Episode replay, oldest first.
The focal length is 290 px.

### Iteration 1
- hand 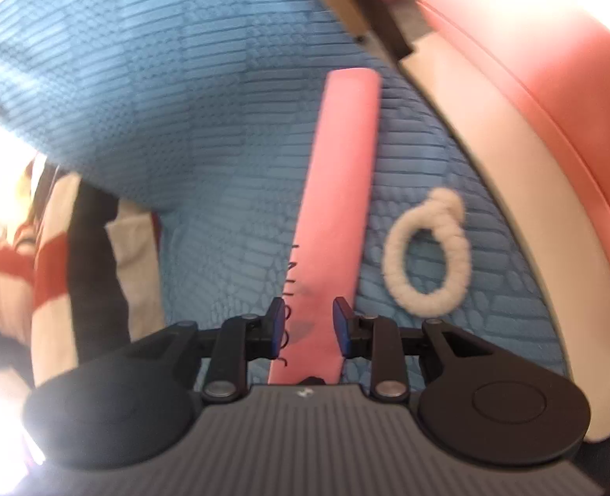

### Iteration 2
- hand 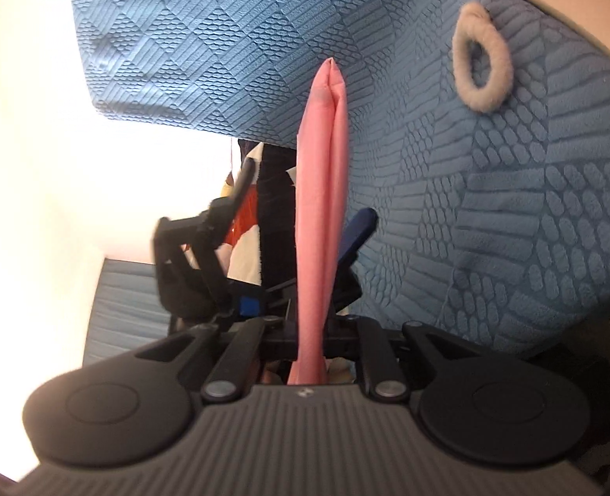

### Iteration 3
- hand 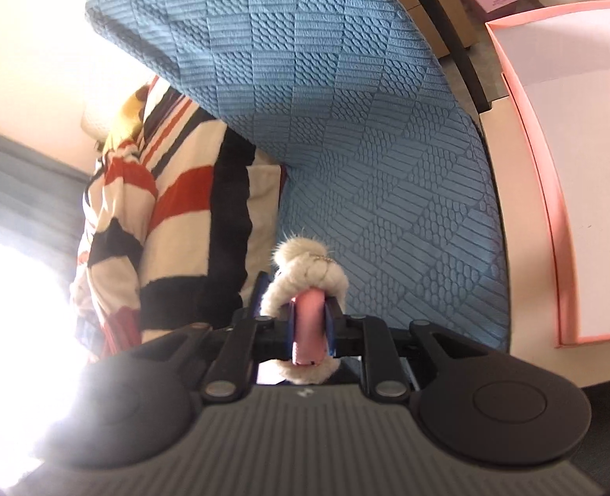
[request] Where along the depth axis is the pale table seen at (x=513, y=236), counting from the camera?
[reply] 0.26 m.
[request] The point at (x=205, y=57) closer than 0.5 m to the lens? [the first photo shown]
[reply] Yes.
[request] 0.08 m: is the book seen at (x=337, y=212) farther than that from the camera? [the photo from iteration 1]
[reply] Yes.
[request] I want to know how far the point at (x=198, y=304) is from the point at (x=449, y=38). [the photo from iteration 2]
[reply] Close to 0.30 m.
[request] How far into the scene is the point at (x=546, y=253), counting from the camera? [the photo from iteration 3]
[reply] The depth is 0.23 m.
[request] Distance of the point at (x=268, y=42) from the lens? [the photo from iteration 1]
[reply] Roughly 0.24 m.
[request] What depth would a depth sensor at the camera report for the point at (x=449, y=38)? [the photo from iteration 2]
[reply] 0.18 m or so.
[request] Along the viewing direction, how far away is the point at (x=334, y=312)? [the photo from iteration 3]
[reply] Depth: 0.11 m.
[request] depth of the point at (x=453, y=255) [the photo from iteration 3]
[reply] It's about 0.31 m away.
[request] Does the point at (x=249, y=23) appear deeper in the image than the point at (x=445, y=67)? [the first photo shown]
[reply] Yes.
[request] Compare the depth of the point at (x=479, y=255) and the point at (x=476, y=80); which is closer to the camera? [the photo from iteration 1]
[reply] Going with the point at (x=479, y=255).
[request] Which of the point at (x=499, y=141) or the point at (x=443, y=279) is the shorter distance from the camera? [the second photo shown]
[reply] The point at (x=499, y=141) is in front.
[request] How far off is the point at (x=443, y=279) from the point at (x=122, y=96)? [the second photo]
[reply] I get 0.58 m.
